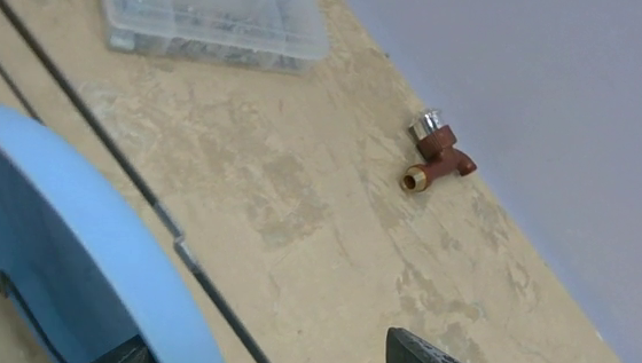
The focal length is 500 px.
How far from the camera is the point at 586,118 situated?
1.701ft

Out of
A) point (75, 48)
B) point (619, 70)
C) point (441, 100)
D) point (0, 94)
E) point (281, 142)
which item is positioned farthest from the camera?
point (441, 100)

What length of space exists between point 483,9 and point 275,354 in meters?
0.406

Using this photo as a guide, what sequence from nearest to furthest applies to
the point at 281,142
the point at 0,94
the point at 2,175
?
the point at 2,175
the point at 0,94
the point at 281,142

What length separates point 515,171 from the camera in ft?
1.905

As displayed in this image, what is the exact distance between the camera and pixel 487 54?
550mm

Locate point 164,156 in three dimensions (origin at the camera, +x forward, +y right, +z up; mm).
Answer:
(383, -123, 20)

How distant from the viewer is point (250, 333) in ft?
1.162

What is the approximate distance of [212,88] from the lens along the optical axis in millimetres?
440

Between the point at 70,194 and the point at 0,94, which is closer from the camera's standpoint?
the point at 70,194

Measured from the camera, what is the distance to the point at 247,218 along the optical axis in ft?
1.307

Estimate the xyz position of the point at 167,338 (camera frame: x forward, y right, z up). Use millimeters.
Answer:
(114, -37, -37)

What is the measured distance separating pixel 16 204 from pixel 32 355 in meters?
0.128

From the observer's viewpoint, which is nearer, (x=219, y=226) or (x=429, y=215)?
(x=219, y=226)

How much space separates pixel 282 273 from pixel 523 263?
311 millimetres

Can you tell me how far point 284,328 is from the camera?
37.2cm

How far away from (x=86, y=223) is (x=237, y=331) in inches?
9.98

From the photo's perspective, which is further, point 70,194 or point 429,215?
point 429,215

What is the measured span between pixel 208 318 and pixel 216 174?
0.390ft

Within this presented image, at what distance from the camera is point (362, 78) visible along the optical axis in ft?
1.840

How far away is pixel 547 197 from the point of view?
0.571 metres

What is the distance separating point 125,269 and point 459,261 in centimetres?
44.2

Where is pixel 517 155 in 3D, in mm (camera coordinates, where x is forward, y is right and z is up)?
(573, 217, 28)
